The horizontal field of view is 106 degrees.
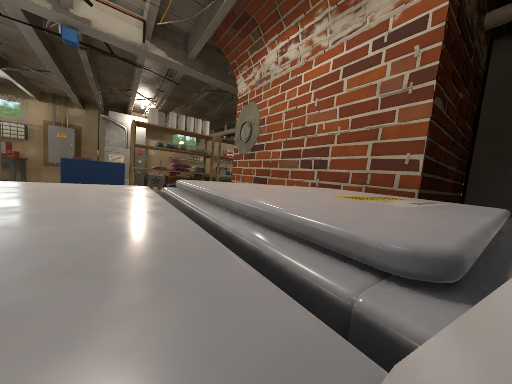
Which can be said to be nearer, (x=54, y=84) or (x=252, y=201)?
(x=252, y=201)

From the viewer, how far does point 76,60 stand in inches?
102.73

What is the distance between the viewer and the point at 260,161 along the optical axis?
1.57 m

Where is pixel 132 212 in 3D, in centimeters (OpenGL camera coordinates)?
(-12.2, -2.0, -18.9)

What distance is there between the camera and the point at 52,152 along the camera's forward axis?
13.313 feet

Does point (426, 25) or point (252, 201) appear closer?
point (252, 201)

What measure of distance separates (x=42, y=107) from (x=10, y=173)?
1513mm

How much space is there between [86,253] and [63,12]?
236.0 cm

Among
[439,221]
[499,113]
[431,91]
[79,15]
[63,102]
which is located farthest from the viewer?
[63,102]

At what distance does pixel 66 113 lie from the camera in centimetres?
421.0

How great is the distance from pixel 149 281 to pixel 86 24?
237.2 cm

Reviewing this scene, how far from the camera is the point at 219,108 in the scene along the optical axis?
356.8 centimetres

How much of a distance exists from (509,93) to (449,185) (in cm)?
52.0

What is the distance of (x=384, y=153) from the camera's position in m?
0.84

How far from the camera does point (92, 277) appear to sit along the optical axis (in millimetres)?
78

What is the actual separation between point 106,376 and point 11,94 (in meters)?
6.32

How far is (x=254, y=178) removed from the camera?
1.64 m

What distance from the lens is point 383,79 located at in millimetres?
856

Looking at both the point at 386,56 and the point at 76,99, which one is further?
the point at 76,99

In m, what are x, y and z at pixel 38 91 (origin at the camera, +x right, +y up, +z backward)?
(-4.373, 2.021, -3.858)

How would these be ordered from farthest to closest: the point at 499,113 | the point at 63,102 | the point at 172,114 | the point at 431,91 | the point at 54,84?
the point at 63,102, the point at 54,84, the point at 172,114, the point at 499,113, the point at 431,91

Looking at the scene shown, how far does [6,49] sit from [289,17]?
12.317 ft

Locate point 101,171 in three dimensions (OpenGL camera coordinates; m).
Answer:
(-2.165, 0.287, -2.689)
